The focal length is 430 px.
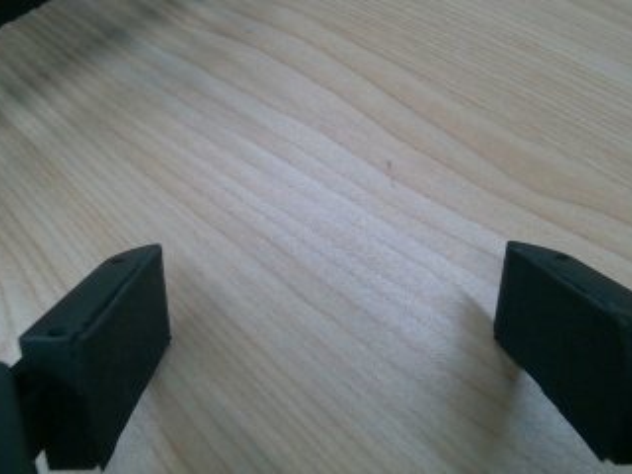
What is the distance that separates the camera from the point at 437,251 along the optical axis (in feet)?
0.384

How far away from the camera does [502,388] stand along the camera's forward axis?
0.100 m

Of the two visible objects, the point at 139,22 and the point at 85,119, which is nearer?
the point at 85,119

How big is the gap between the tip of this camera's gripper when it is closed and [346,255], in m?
0.005

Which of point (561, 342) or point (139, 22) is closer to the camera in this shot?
point (561, 342)

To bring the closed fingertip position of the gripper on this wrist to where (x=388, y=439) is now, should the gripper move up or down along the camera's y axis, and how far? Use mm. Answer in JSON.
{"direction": "down", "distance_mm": 37}

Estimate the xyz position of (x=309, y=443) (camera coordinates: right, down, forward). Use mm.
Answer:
(-2, 44, 92)

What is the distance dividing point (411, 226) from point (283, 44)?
0.278ft

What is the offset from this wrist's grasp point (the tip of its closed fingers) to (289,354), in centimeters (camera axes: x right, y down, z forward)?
(-1.0, 2.1, -1.2)

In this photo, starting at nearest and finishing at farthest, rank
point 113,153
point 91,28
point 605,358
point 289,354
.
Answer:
point 605,358 < point 289,354 < point 113,153 < point 91,28

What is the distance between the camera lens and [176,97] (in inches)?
5.53

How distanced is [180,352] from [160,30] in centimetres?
12.2

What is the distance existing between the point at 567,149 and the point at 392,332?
8.4 cm

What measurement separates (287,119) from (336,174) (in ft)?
0.087

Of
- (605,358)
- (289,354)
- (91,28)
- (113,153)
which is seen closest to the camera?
(605,358)

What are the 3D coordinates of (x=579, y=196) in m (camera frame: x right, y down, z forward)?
(0.076, -0.012, 0.128)

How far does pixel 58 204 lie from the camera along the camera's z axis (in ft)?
0.387

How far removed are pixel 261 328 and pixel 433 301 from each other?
0.143 feet

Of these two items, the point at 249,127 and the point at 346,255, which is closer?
the point at 346,255

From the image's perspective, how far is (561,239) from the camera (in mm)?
120

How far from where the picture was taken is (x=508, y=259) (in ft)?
0.280

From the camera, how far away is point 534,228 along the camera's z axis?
0.400 ft

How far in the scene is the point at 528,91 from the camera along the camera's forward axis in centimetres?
14.7

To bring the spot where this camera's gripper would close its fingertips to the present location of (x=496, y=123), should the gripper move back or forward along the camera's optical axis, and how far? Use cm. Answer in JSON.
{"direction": "forward", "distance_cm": 2.8}

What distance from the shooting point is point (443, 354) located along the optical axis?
0.339ft

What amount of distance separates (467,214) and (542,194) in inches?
0.96

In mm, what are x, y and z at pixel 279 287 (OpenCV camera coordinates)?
(-9, 13, 110)
